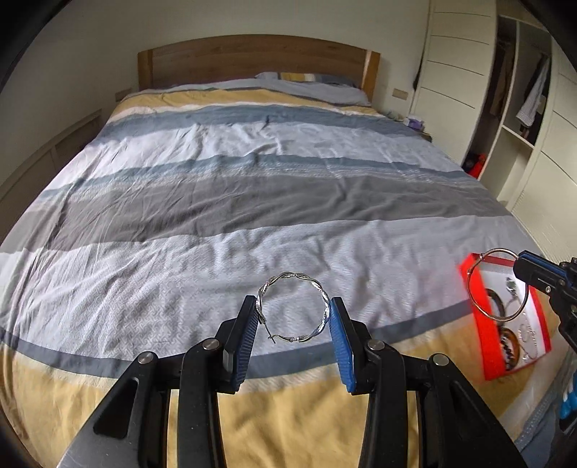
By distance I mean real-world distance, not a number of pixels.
The distance of the spot at pixel (127, 204) from the spot at pixel (283, 291) is about 336 mm.
The camera sees the spot at pixel (254, 312) at a depth of 108 mm.
The spot at pixel (254, 312) and the spot at pixel (454, 265) are 356 mm apart.
Measured from the camera, the closer of the spot at pixel (272, 84) and the spot at pixel (208, 251) is the spot at pixel (208, 251).
